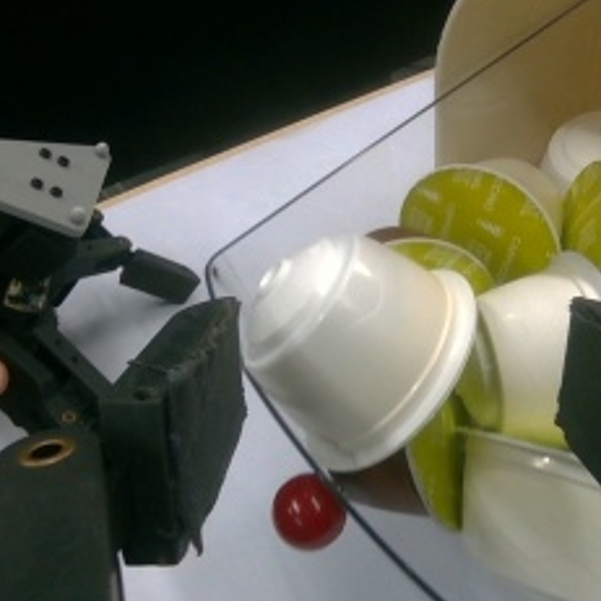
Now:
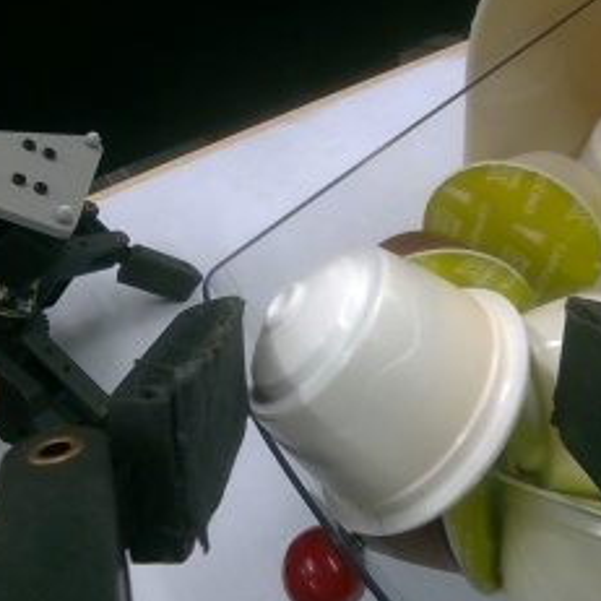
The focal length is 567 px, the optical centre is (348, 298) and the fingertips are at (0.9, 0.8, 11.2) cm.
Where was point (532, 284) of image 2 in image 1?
[492, 271]
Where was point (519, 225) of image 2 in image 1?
[481, 220]
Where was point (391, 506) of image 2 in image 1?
[362, 442]
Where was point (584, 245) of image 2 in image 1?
[536, 237]
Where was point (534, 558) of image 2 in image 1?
[487, 496]
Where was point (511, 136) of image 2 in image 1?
[477, 145]
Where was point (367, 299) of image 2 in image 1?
[340, 270]
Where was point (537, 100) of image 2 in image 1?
[501, 113]
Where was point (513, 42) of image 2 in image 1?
[478, 61]
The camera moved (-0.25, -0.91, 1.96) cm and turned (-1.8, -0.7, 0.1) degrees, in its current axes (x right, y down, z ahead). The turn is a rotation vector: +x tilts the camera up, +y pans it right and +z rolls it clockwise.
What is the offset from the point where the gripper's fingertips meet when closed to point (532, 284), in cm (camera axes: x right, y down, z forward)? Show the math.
Match in image 1: (492, 271)
Lens distortion: small
Without the rotation = (492, 271) rotated by (1.8, 0.7, -0.1) degrees = (500, 253)
Disparity in x = 500 - 532 = -32 px
Pixels from centre = 500 - 348 = 152 px
Depth = (focal length * move right - pixels from centre * move ahead) / disparity = (567 * (-0.25) - 152 * 1.96) / (-32) = (-141.75 - 297.92) / (-32) = -439.67 / (-32) = 13.7 cm
Right of the camera = (x - centre x) * depth / focal length = (532 - 348) * 13.7 / 567 = 4.4 cm
Down from the camera = (y - centre y) * depth / focal length = (284 - 298) * 13.7 / 567 = -0.3 cm
Offset = (right, down, depth) - fingertips = (4.4, -0.3, 13.7) - (0.9, 0.8, 11.2) = (3.5, -1.1, 2.5) cm
Between the fingers? no
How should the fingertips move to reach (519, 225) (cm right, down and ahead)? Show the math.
Match in image 1: (481, 220)
Lens distortion: small
Without the rotation = (481, 220) rotated by (1.8, 0.7, -0.1) degrees = (489, 201)
Disparity in x = 489 - 519 = -30 px
Pixels from centre = 489 - 348 = 141 px
Depth = (focal length * move right - pixels from centre * move ahead) / disparity = (567 * (-0.25) - 141 * 1.96) / (-30) = (-141.75 - 276.36) / (-30) = -418.11 / (-30) = 13.9 cm
Right of the camera = (x - centre x) * depth / focal length = (519 - 348) * 13.9 / 567 = 4.2 cm
Down from the camera = (y - centre y) * depth / focal length = (225 - 298) * 13.9 / 567 = -1.8 cm
Offset = (right, down, depth) - fingertips = (4.2, -1.8, 13.9) - (0.9, 0.8, 11.2) = (3.3, -2.6, 2.7) cm
Between the fingers? no
